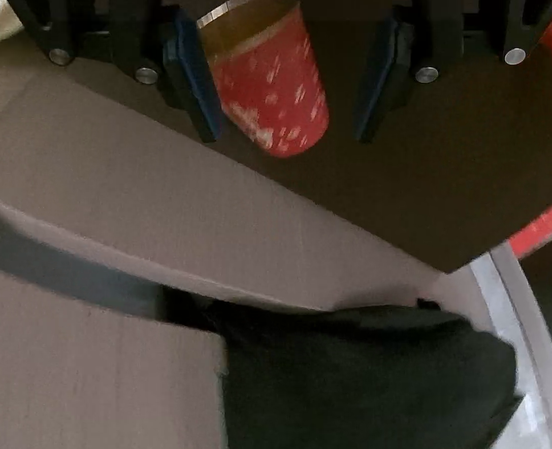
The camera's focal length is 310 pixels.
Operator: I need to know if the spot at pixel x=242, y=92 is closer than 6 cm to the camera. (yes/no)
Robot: No
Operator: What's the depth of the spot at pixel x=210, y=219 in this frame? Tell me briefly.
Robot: Roughly 19.9 cm from the viewpoint.
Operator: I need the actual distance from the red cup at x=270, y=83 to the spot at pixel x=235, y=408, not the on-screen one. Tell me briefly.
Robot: Somewhere around 15.0 cm.
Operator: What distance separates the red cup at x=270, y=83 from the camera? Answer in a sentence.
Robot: I'd say 13.7 cm.
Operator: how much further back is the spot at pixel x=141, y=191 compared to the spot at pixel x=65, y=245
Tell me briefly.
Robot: Something like 4.0 cm.
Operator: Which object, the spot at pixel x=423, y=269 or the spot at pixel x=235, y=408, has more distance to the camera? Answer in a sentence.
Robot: The spot at pixel x=423, y=269 sits farther back.
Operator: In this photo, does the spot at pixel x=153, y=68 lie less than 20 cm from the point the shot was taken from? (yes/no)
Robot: Yes
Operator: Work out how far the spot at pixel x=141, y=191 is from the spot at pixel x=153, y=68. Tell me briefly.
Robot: Somewhere around 11.0 cm.
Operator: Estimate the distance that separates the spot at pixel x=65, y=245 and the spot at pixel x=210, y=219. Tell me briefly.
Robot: About 9.5 cm, straight-line.
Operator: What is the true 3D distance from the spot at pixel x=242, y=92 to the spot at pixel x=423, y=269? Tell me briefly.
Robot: Approximately 39.3 cm.
